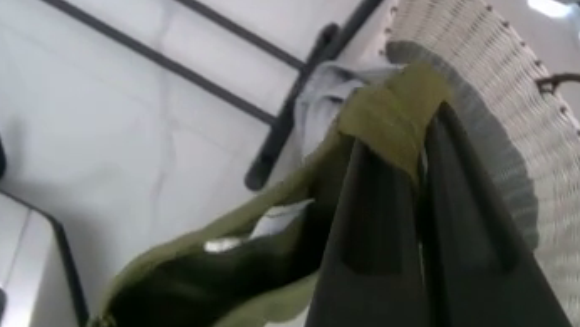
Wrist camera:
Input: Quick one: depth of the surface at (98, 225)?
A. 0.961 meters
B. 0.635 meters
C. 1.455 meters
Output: A. 0.961 meters
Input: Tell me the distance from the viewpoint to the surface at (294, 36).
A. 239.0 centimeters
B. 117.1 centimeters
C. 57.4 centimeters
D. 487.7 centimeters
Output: B. 117.1 centimeters
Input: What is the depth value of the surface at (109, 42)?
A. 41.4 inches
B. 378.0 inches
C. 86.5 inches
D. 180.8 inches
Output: A. 41.4 inches
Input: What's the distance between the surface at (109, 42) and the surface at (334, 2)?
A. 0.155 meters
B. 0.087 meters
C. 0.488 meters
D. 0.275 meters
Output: C. 0.488 meters
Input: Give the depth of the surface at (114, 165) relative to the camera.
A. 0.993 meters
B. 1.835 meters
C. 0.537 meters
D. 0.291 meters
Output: A. 0.993 meters
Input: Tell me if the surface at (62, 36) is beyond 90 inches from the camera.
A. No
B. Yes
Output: A. No
